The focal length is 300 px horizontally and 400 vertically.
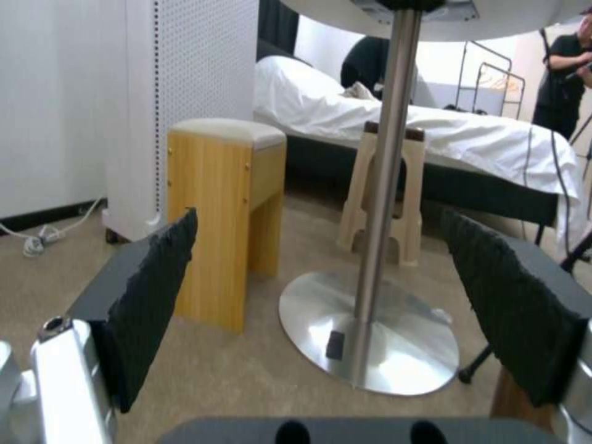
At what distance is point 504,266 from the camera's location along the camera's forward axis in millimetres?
90

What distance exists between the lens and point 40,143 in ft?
4.041

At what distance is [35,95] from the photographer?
1194mm

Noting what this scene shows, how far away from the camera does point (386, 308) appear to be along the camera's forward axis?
3.397ft

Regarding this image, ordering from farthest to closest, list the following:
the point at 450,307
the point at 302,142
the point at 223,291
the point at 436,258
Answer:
1. the point at 302,142
2. the point at 436,258
3. the point at 450,307
4. the point at 223,291

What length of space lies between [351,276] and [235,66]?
2.663 feet

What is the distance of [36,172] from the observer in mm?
1236

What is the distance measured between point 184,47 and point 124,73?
0.700ft

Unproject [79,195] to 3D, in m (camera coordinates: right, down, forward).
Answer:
(-1.029, -0.098, 1.411)

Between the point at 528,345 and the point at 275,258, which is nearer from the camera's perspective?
the point at 528,345

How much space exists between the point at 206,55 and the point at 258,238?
1.810 feet

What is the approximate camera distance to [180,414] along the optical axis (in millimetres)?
612

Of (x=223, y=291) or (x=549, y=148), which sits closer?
(x=223, y=291)

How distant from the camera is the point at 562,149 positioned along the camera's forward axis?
4.865 ft

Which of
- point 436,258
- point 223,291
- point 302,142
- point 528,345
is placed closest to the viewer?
point 528,345

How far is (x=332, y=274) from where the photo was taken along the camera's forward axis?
1.203 m

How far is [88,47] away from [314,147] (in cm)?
137.7

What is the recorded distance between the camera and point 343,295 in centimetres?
107.0

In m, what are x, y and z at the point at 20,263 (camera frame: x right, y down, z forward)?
(-0.932, 0.102, 1.006)

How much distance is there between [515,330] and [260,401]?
0.657 m

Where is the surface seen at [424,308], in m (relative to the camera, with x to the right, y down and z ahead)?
(0.457, 0.228, 1.075)

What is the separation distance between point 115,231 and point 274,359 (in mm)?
811

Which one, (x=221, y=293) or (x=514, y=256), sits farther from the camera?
(x=221, y=293)
